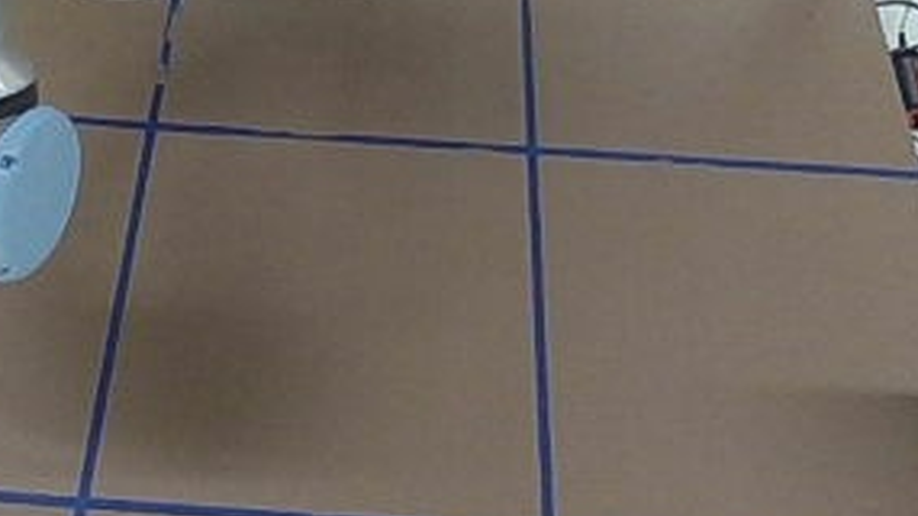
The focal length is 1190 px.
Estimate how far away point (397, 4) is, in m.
1.351
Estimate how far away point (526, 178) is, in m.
1.218
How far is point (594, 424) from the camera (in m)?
1.062
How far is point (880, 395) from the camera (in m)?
1.081
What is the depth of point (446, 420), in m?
1.062
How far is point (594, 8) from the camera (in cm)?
135.3
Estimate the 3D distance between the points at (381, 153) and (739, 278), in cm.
37.1
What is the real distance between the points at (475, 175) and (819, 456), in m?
0.410
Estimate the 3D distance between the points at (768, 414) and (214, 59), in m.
0.662
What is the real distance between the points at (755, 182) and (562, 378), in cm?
31.6
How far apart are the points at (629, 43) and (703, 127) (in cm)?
13.1
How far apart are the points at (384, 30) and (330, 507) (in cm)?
54.8
